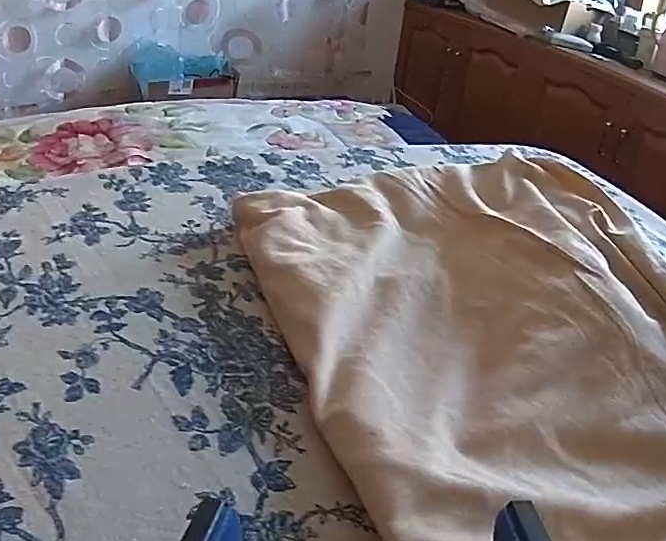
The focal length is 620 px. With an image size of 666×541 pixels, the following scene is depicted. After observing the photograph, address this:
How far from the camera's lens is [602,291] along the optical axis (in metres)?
0.270

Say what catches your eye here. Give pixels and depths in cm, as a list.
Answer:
- wooden cabinet (627, 114): 143.1 cm
- beige garment (536, 343): 26.0 cm

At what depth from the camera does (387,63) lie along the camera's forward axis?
7.605ft

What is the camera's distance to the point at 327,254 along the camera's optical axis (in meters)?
0.309

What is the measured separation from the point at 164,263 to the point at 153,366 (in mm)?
86

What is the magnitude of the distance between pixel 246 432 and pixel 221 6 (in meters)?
2.019

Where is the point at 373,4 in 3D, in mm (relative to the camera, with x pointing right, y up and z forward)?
(138, 1006, 2166)

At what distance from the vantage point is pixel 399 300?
11.71 inches

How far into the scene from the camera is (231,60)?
2062mm

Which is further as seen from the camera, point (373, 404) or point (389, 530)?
point (373, 404)

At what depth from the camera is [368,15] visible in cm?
218.0

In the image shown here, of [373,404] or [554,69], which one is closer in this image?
[373,404]

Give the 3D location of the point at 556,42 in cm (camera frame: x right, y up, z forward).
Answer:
(63.7, 68.9, 164.5)

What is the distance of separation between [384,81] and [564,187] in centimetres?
209.9

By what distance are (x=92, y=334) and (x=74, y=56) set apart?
188.6 cm

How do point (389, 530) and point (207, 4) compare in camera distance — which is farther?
point (207, 4)

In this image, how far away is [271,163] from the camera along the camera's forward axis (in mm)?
456

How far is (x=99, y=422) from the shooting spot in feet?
0.731
